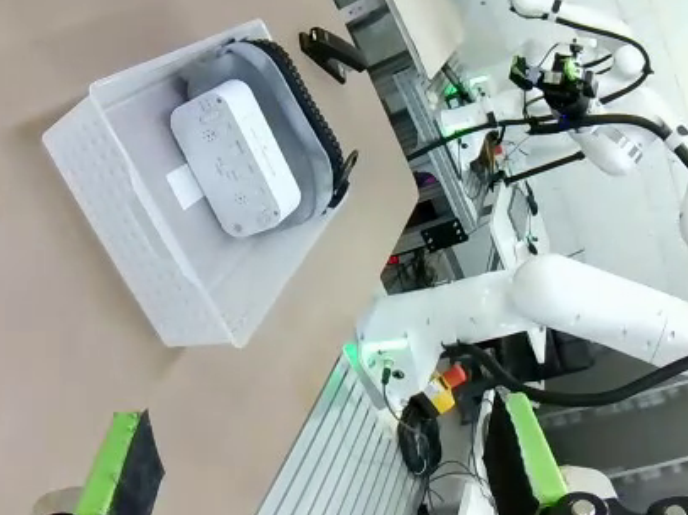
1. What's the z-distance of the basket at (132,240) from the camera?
41.9 cm
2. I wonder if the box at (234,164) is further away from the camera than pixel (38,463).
yes
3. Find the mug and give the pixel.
The camera can't see the mug from here.
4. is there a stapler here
yes
